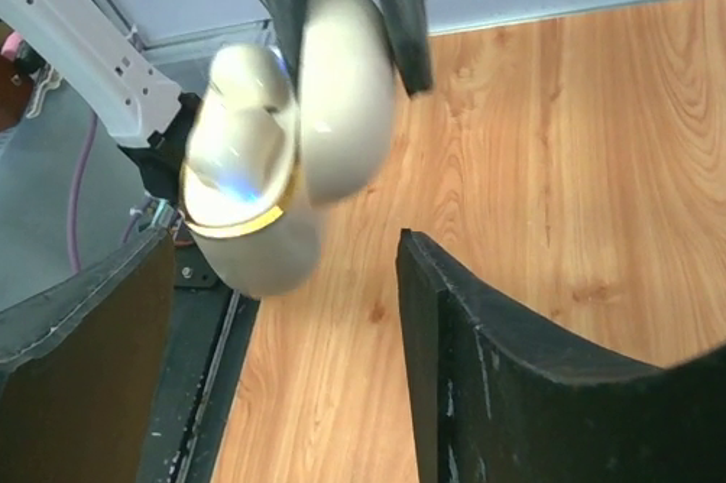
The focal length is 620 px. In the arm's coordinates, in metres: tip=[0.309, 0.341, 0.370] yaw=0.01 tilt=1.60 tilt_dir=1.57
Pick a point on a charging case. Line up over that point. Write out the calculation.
Charging case: pixel (340, 94)
Where the gripper would land: below the picture
Error right in the picture ~ 0.031 m
Error up in the picture ~ -0.013 m, after correcting for the viewing angle (in raw pixels, the point is above the landing spot)
Picture right, in the arm's axes = (cos(yaw), sin(yaw)) = (cos(0.01), sin(0.01)) = (1.000, 0.010)
Picture up, in the arm's axes = (-sin(yaw), cos(yaw)) = (-0.010, 1.000)
Move = error right * picture right + error up * picture up = 0.031 * (1.000, 0.010) + (-0.013) * (-0.010, 1.000) = (0.031, -0.013) m
Goal = tip + move = (0.309, 0.341) + (0.031, -0.013) = (0.340, 0.328) m
Length of the move = sqrt(0.031**2 + (-0.013)**2) = 0.034 m
Lined up to begin with (within 0.02 m)? 0.034 >= 0.02, so no
